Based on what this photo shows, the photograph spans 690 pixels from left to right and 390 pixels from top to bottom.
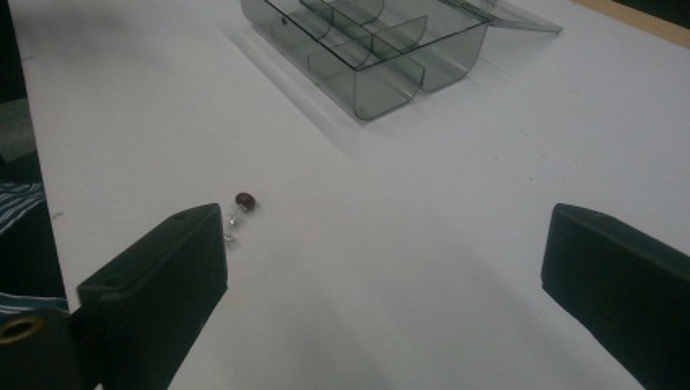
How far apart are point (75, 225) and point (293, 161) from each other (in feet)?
0.412

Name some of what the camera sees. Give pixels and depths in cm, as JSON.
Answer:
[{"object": "dark red bead", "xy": [244, 199], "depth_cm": 19.5}]

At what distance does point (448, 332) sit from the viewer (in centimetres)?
16.0

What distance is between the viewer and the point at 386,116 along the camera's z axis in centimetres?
25.6

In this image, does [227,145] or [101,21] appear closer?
[227,145]

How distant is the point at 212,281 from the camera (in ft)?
0.271

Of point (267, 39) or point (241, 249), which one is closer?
point (241, 249)

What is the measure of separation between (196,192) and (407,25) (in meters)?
0.216

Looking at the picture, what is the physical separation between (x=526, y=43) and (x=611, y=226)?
310 millimetres

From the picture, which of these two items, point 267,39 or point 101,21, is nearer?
point 267,39

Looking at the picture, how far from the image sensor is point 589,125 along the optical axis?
0.831 ft

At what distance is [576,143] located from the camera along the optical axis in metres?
0.241

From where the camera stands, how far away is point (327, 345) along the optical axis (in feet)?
0.508

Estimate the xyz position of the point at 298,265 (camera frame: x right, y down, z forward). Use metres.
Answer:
(-0.023, 0.036, 0.179)

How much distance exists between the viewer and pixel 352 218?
19.9cm

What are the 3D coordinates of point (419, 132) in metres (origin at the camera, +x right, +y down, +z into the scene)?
(0.052, -0.043, 0.246)

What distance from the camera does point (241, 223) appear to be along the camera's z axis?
19.5 centimetres

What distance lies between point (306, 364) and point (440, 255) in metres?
0.085
